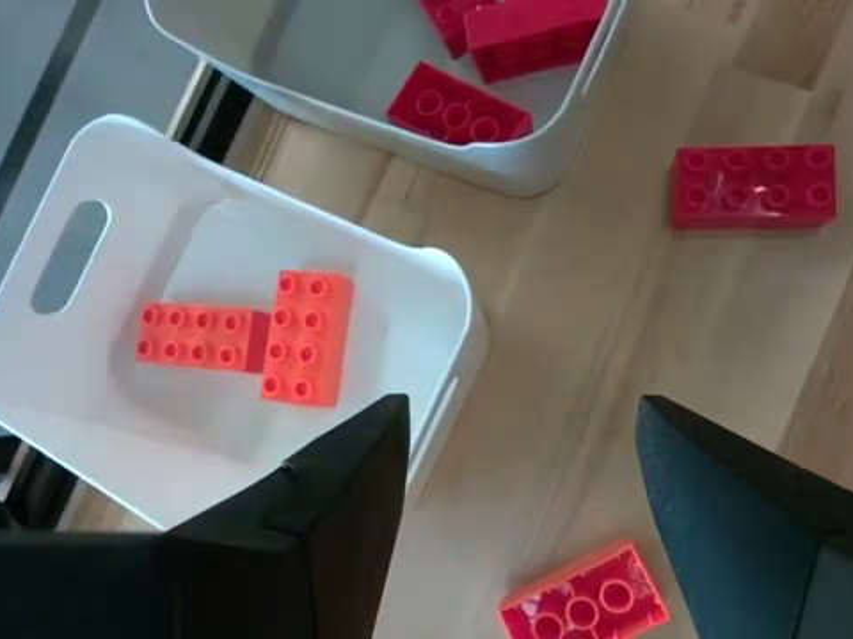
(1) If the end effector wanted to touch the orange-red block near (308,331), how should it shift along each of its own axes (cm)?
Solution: left 9.1, then down 3.9, then forward 15.5
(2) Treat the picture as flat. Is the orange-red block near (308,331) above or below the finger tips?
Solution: above
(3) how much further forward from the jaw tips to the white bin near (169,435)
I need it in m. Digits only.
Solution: 0.161
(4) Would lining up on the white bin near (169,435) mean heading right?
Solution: nope
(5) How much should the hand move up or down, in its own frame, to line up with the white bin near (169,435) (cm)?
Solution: down 10.0
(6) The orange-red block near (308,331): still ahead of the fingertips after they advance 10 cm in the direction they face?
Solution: yep
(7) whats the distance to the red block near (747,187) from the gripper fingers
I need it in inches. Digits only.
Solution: 7.2
